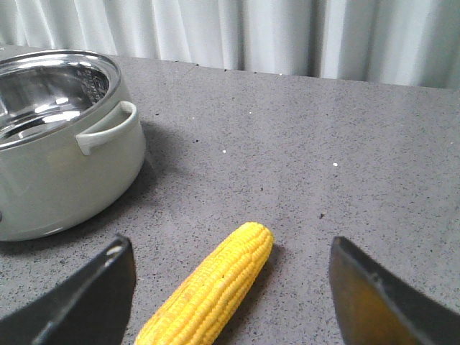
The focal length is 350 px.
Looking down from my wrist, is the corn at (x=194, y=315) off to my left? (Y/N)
Y
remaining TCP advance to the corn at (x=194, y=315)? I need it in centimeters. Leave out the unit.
11.2
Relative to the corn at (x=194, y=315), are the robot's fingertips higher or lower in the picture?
higher
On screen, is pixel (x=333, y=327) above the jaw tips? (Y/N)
N
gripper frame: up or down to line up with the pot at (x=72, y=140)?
down
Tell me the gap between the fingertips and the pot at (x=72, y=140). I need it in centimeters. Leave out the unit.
27.9
